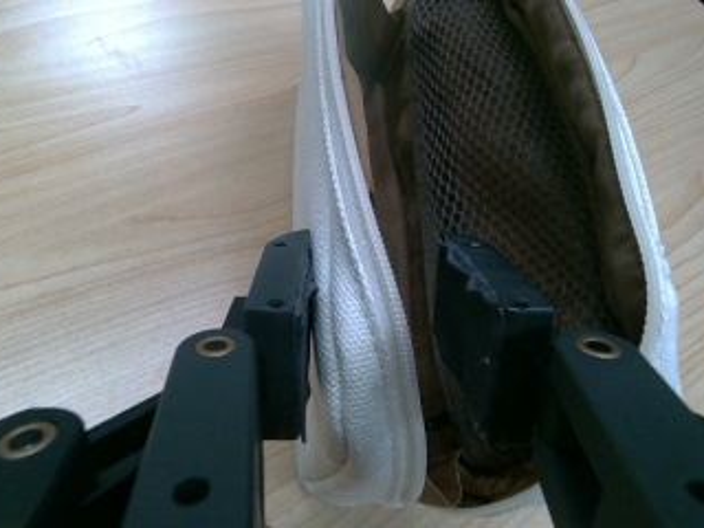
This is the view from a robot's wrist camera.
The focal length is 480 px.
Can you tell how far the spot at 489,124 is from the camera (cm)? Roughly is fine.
It's about 13 cm away.

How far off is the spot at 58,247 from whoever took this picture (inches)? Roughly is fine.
The depth is 7 in.

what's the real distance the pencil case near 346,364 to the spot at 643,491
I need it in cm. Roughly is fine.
About 5 cm apart.

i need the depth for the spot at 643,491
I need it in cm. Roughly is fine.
About 5 cm from the camera.

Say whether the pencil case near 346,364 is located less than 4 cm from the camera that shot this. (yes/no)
no

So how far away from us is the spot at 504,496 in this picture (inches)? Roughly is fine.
The spot at 504,496 sits about 4 in away.

